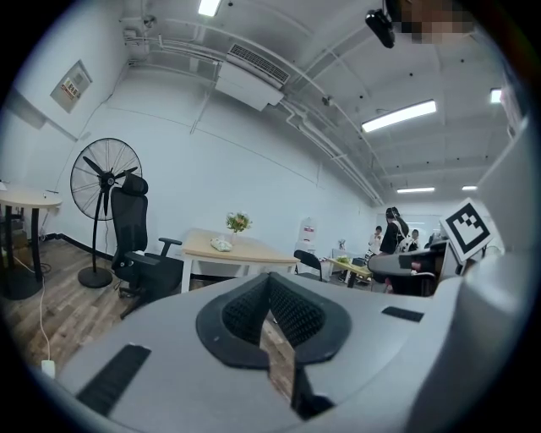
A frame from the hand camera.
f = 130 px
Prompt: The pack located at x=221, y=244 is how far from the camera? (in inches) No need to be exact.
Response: about 34 inches

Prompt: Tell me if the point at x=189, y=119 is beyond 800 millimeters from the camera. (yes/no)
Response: yes

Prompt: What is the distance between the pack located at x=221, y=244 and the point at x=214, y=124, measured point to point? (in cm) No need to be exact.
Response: about 181 centimeters

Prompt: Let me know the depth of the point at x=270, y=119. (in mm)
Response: about 2090 millimeters

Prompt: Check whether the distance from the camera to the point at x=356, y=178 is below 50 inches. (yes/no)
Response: no

